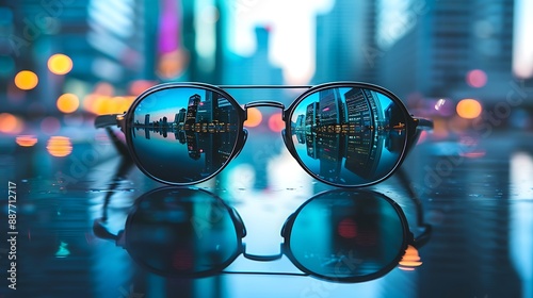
Prompt: what is distance between the lens rim near (349, 84) and the metal frame near (242, 117)
Response: 4.9 cm.

Prompt: What gripper opening do I need for the lens rim near (349, 84)?
Response: 5.7 cm.

Prompt: Tell me the actual length of the metal frame near (242, 117).
Response: 15.0 cm.

Prompt: What width must the gripper clear to close on the sunglass lens near (349, 134)?
Response: 5.0 cm.

